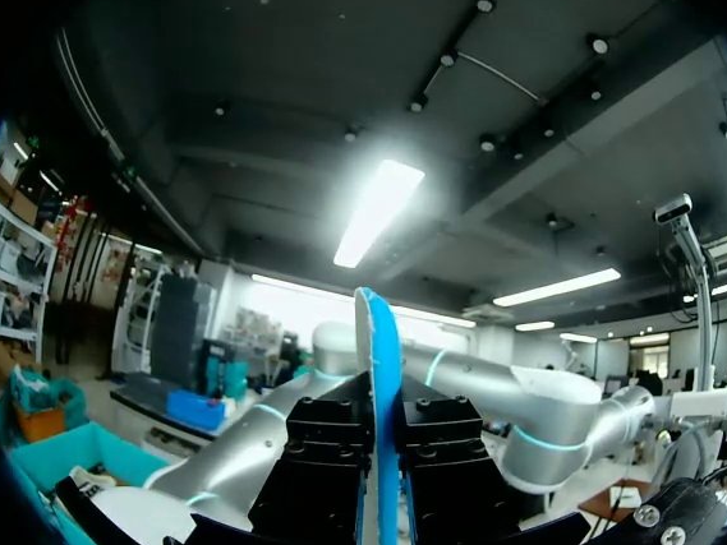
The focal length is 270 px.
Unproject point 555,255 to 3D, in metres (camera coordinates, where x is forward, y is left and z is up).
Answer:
(2.697, -2.327, 0.219)

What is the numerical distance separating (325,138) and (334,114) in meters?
0.323

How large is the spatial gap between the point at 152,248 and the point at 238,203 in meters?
2.592

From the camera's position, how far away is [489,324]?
5.399 metres

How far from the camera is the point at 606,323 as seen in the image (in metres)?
4.156

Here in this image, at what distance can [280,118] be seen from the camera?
206.3cm

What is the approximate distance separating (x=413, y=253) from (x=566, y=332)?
441.6 centimetres

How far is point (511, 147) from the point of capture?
1.752 meters

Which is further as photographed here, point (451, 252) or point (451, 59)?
point (451, 252)

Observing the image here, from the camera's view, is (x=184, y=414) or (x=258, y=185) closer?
(x=184, y=414)

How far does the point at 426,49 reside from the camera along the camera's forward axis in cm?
124.1

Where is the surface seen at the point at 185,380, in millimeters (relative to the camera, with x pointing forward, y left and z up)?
(1427, 1214, -714)

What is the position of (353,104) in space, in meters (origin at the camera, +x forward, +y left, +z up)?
(1.826, 0.102, 1.323)

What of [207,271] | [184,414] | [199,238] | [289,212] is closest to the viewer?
[184,414]

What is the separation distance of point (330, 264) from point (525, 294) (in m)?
3.384

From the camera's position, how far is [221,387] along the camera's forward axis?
66.79 inches

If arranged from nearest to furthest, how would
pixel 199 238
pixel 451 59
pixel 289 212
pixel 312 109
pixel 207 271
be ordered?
1. pixel 451 59
2. pixel 312 109
3. pixel 289 212
4. pixel 199 238
5. pixel 207 271

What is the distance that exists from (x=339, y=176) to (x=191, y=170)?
225.4 centimetres

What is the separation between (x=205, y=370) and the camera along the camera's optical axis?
1663mm

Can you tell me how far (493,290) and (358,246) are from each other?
9.415 feet

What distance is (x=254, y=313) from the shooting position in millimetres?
4871

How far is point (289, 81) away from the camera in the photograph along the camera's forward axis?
1.659m

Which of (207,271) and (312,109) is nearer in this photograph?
(312,109)
